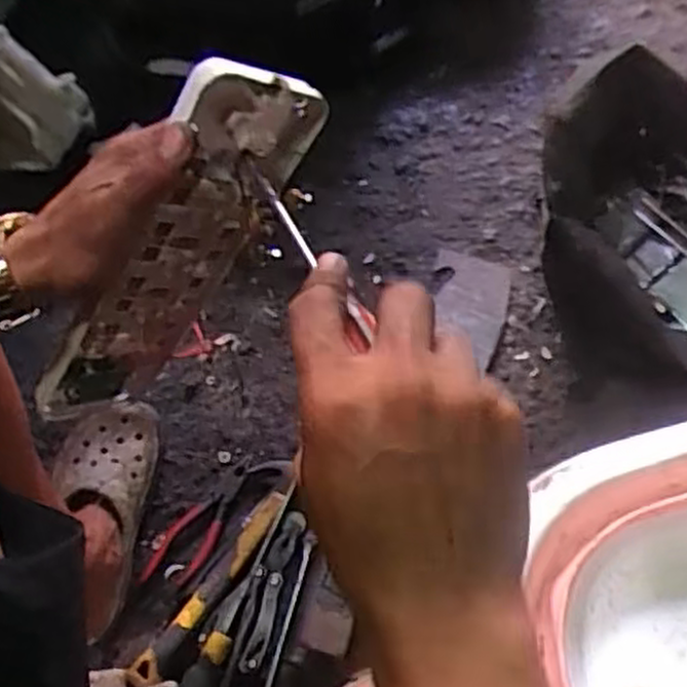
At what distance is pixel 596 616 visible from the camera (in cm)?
78.7

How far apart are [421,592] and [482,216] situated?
0.83 metres

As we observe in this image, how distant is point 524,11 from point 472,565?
1058 mm

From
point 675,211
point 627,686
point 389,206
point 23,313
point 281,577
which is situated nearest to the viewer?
point 23,313

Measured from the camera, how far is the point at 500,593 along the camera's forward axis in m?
0.28

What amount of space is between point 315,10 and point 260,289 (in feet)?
1.15

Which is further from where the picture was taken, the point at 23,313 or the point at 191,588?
the point at 191,588

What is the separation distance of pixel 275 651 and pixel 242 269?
1.456ft

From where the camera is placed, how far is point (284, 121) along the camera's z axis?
435 mm

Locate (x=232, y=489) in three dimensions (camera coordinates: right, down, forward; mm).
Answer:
(-123, 162, 895)

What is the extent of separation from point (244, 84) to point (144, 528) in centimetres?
61.0

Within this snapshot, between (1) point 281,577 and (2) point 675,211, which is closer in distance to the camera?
(1) point 281,577

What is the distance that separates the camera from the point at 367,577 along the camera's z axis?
280mm

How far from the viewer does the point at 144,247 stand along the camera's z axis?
447 millimetres

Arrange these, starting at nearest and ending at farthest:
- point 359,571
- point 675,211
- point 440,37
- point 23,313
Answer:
point 359,571, point 23,313, point 675,211, point 440,37

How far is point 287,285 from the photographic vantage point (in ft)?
3.25

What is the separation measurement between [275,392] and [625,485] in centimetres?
40.4

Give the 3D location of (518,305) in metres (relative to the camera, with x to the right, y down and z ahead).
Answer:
(0.217, -0.046, 1.001)

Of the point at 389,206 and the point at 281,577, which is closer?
the point at 281,577

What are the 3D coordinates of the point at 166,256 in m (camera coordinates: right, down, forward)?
(-0.104, -0.051, 0.480)

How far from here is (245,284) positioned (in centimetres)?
99.9

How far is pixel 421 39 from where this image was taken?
1068 mm

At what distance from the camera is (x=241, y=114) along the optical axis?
0.42m
